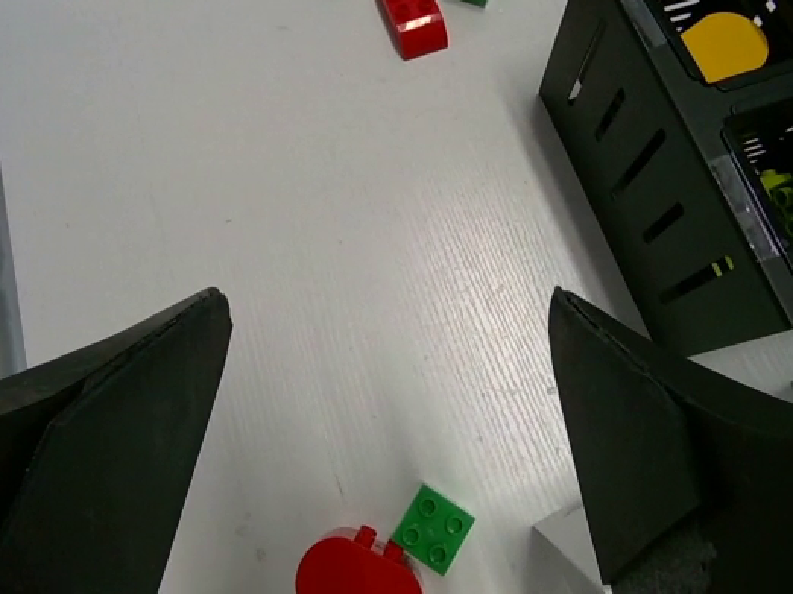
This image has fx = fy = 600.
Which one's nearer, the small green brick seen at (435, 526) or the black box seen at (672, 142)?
black box
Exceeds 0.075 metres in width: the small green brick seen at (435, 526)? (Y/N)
N
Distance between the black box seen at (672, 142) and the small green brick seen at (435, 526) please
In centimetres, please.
21.7
